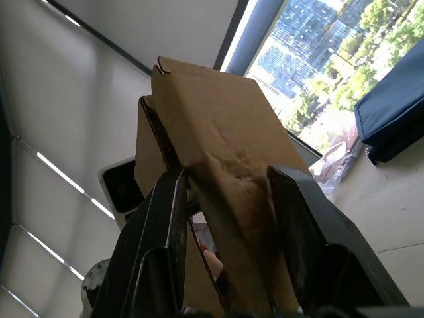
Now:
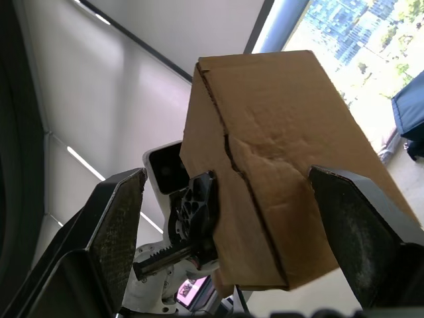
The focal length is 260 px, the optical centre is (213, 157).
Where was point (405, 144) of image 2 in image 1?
[367, 150]
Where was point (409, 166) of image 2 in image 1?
[370, 170]
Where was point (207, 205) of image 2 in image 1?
moved
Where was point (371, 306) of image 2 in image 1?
on the gripper
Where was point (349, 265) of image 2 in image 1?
on the gripper
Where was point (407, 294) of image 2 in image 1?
on the gripper
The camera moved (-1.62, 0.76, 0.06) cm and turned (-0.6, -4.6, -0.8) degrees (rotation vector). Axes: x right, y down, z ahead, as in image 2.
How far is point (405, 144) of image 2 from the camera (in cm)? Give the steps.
Match in image 1: (367, 150)
Lens distortion: small
Corrected for the turn = (367, 150) rotated by (0.6, 4.6, 0.8) degrees = (397, 149)
Parallax in x = 397 − 405 = -8 px, too small to triangulate
Depth by eye ≈ 45.0 cm
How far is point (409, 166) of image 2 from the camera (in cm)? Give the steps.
Match in image 1: (370, 170)
Lens distortion: small
Corrected for the turn = (370, 170) rotated by (0.6, 4.6, 0.8) degrees = (400, 170)
Parallax in x = 400 − 409 = -9 px, too small to triangulate
Depth by eye ≈ 44.2 cm
